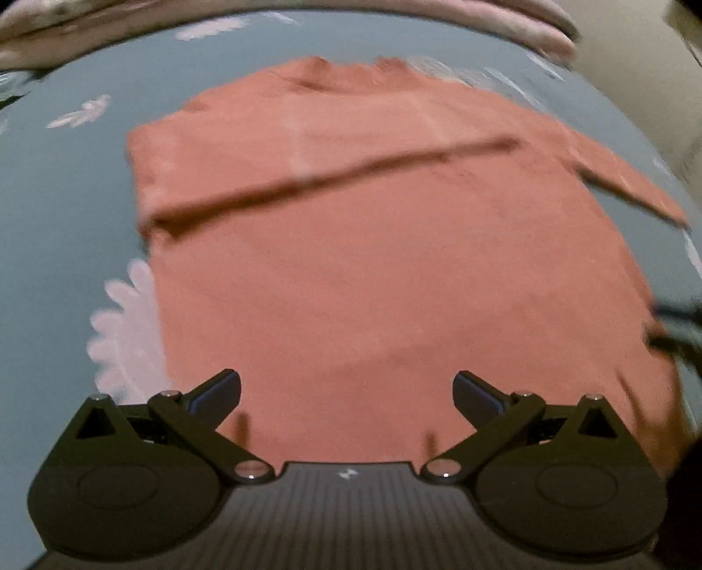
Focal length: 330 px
the point at [236, 461] range from camera: 6.1 cm
spatial distance the point at [451, 211] to the point at [383, 420]: 17.1 cm
farther from viewpoint the point at [451, 211] vs the point at [273, 346]: the point at [451, 211]
the point at [465, 164] depth from viewpoint: 28.4 cm
viewer distance to the point at [383, 420]: 18.1 cm
